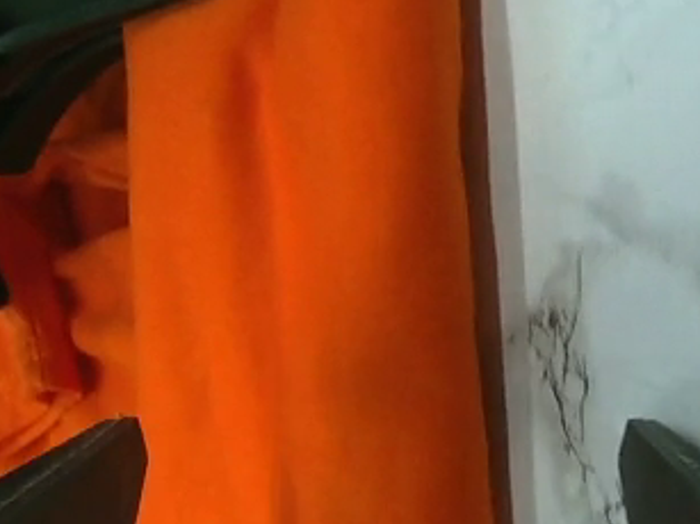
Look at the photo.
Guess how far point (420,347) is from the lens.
16.3 cm
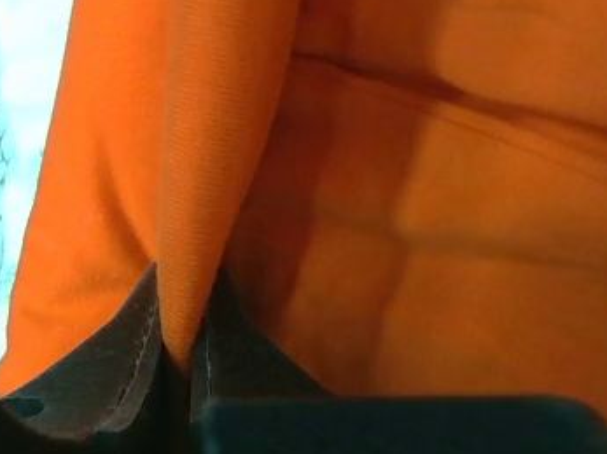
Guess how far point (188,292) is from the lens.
11.2 cm
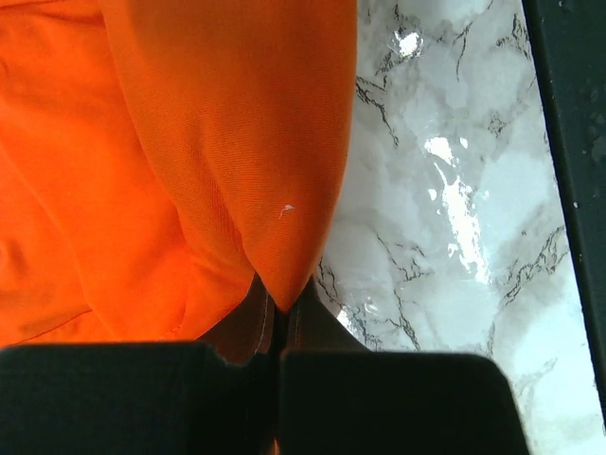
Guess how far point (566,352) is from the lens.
17.7 cm
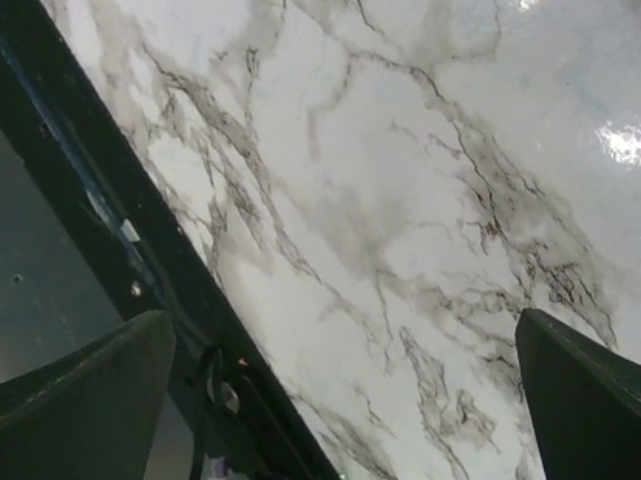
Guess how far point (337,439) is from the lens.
36.5 cm
